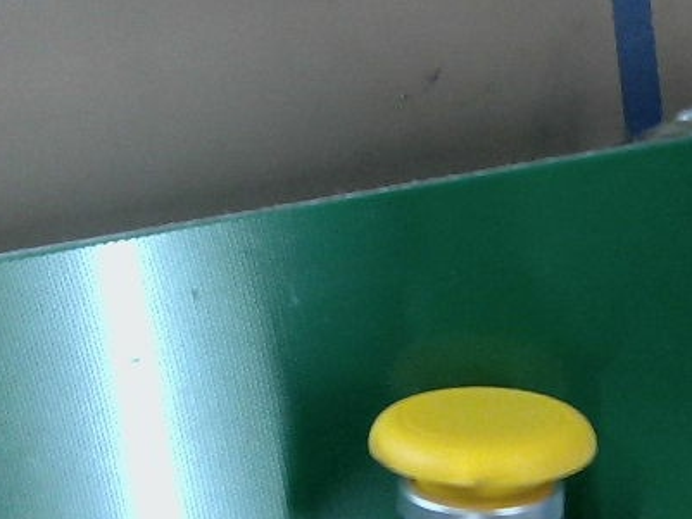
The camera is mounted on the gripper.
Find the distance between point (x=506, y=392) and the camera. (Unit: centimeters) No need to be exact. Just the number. 16
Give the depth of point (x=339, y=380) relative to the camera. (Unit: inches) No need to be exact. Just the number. 6
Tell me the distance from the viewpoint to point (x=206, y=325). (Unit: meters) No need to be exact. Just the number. 0.17
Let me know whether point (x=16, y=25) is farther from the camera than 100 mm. yes
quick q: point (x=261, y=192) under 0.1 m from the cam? no
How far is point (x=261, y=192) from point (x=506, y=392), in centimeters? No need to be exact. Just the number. 11
